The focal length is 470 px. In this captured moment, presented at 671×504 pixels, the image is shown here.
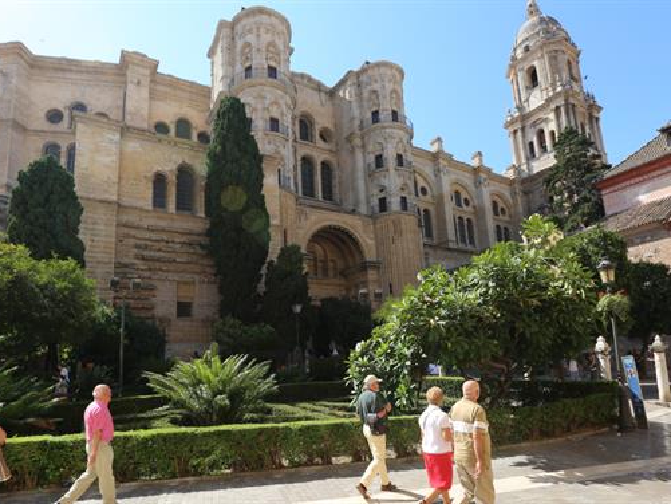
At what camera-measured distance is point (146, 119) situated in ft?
111

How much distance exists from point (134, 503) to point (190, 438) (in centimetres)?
136

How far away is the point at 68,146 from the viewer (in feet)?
106

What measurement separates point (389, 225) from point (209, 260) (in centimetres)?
1405

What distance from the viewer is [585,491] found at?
640 cm

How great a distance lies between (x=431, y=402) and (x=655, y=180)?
28.4 meters

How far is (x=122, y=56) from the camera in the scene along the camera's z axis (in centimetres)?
3403

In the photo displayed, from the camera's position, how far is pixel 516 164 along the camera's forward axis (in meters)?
55.0

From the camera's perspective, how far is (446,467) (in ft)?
18.4

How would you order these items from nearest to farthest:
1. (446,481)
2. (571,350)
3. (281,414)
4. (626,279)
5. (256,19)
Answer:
(446,481), (571,350), (281,414), (626,279), (256,19)

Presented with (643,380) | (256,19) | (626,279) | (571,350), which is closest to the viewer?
(571,350)

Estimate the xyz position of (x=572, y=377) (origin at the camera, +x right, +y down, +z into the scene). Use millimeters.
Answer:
(10198, 5394, 20477)

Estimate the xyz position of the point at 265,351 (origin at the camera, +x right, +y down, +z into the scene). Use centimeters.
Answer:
(-319, 456, 2144)

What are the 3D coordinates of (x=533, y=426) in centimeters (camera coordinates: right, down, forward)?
(393, 347, 942)

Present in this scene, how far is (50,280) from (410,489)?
13.2m

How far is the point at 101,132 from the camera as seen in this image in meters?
24.1

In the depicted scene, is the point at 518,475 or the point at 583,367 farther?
the point at 583,367

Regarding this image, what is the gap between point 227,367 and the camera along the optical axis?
10.3 metres

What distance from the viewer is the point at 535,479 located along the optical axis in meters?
7.07

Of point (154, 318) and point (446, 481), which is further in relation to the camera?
point (154, 318)

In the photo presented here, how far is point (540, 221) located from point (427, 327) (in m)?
4.70

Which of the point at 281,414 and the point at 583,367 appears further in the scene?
the point at 583,367

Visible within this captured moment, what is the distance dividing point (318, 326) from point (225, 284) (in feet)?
20.0
